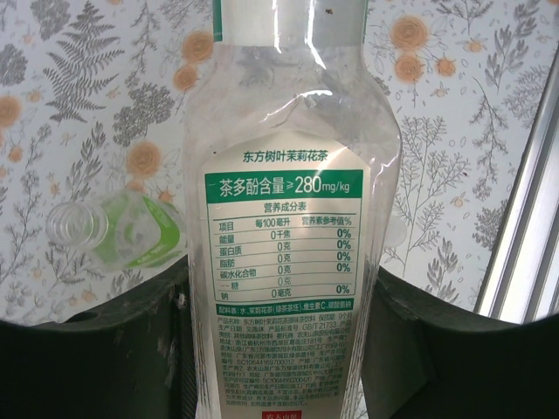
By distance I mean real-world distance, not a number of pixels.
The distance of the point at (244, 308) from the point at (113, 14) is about 46.4 cm.
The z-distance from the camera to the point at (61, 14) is 42.6 cm.
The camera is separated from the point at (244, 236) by 8.5 cm.
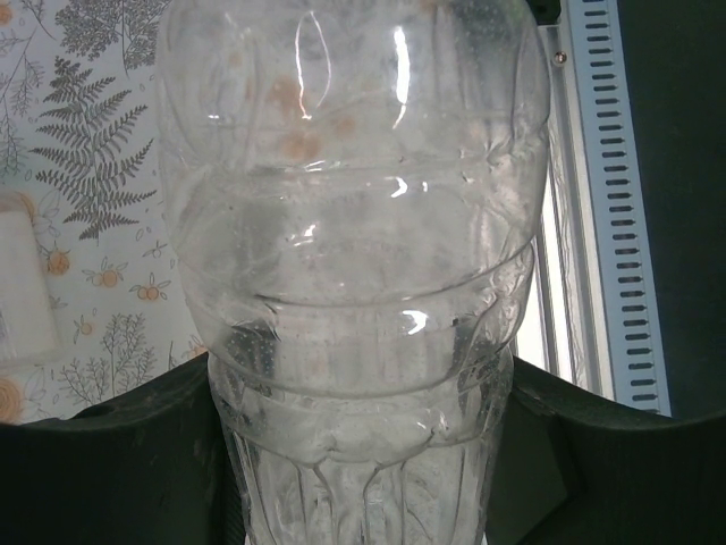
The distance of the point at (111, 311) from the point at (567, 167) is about 37.7 cm.
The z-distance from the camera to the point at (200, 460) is 8.7 cm.
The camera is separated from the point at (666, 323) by 33.7 cm.
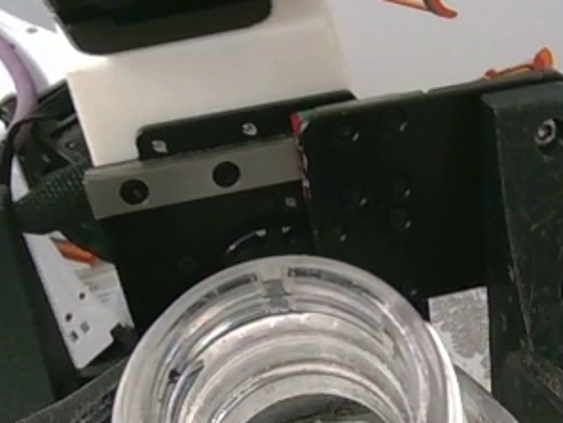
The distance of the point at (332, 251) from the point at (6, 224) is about 6.5 cm.
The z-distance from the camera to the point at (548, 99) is 14.4 cm.
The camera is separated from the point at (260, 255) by 17.1 cm.
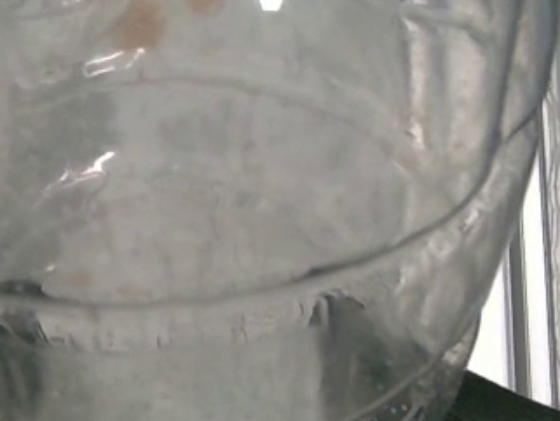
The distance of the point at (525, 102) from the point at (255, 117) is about 13.4 cm.
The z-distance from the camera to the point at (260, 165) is 33.4 cm.
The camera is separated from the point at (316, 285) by 32.9 cm.
